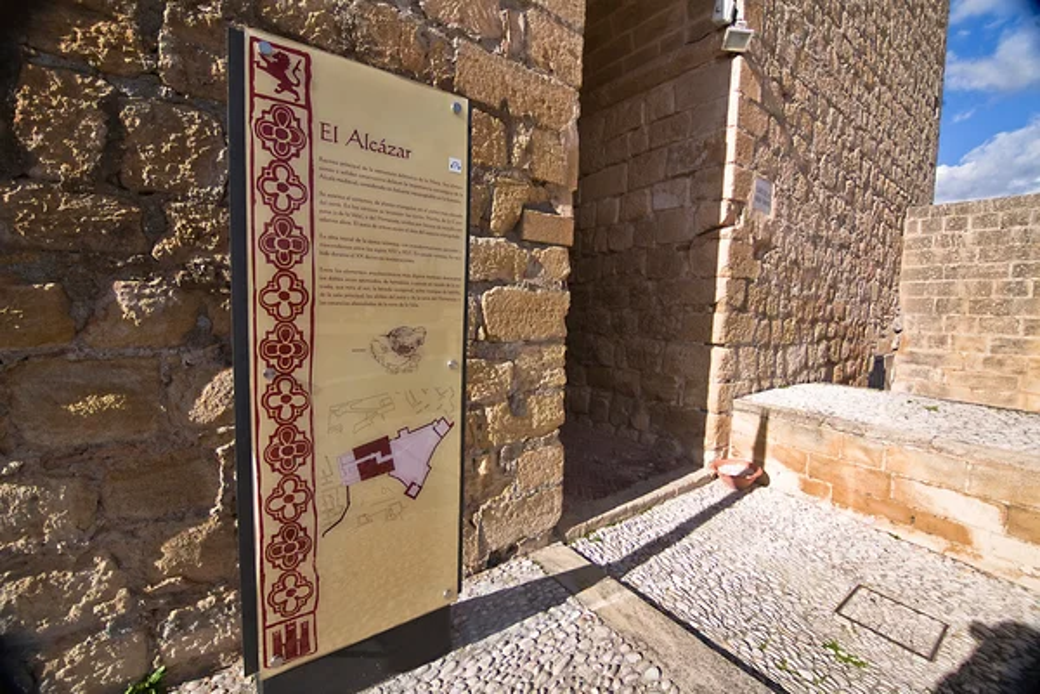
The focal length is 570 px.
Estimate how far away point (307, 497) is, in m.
1.615
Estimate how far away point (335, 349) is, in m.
1.624
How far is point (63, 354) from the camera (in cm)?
148.9
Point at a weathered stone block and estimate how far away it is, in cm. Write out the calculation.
Position in the image: (85, 401)
Opposite edges: (11, 405), (160, 398)
Span in pixels = sqrt((160 - 11)^2 + (405 - 398)^2) = 149 px
Physical span ≈ 40.1 cm
Depth = focal length * physical span / span in pixels = 570 * 40.1 / 149 = 153.4 cm
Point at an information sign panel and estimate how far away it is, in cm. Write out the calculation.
Position in the image: (344, 347)
Opposite edges: (344, 61), (349, 644)
Span in pixels = sqrt((349 - 344)^2 + (644 - 61)^2) = 583 px
Physical span ≈ 168.9 cm
Depth = focal length * physical span / span in pixels = 570 * 168.9 / 583 = 165.1 cm
